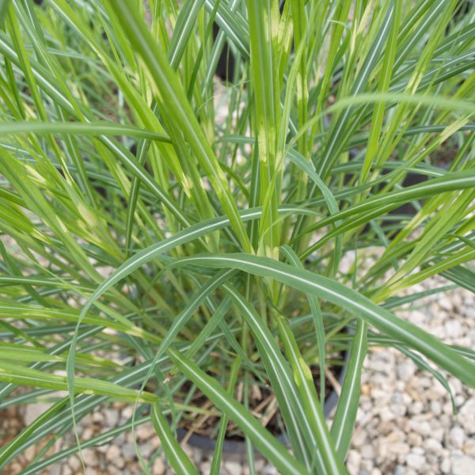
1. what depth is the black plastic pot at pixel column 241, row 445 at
around 105.9 cm
